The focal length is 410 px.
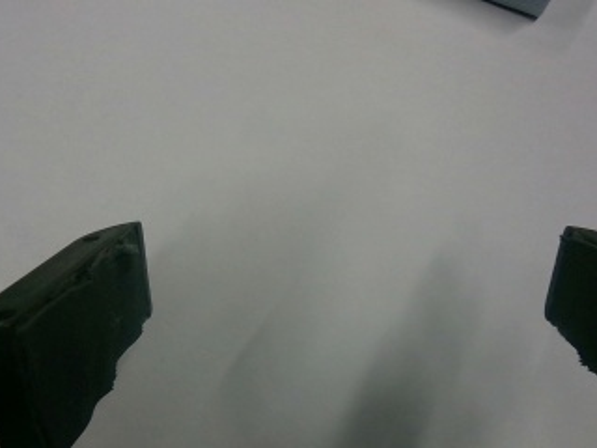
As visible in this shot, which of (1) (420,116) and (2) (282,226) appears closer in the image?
(2) (282,226)

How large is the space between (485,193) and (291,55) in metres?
0.112

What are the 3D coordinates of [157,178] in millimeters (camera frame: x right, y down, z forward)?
(-56, -18, 163)

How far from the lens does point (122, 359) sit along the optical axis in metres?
0.130

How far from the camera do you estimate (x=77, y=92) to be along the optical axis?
18.4 centimetres

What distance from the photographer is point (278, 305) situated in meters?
0.139

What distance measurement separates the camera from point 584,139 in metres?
0.176

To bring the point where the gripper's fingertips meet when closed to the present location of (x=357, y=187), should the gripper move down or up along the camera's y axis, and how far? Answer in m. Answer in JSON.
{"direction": "up", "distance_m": 0.022}

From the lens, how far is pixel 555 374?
5.06 inches

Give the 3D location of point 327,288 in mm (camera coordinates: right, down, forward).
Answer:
(10, 23, 142)

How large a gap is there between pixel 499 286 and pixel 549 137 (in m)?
0.080

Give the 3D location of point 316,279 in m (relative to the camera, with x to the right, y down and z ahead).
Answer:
(0.006, 0.020, 0.144)

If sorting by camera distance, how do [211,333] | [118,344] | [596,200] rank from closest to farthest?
1. [118,344]
2. [211,333]
3. [596,200]

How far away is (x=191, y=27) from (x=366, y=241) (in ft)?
0.475

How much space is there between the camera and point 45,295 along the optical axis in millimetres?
64

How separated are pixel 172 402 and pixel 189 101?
0.124 meters

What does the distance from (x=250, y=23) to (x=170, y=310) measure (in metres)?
0.152

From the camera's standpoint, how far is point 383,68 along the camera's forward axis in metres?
0.195

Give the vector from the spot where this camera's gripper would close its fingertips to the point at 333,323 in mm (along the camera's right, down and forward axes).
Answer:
(-1, 26, 23)

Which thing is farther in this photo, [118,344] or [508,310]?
[508,310]

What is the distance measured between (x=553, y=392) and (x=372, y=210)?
85 mm

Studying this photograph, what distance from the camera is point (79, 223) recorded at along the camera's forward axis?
0.153 meters

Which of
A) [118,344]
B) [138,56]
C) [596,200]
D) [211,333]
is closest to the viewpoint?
[118,344]

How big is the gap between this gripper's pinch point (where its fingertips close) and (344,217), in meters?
0.044

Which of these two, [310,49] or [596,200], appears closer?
[596,200]

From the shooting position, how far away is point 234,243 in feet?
0.492

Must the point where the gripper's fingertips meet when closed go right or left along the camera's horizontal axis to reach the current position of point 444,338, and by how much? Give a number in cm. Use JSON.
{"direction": "right", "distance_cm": 3.6}
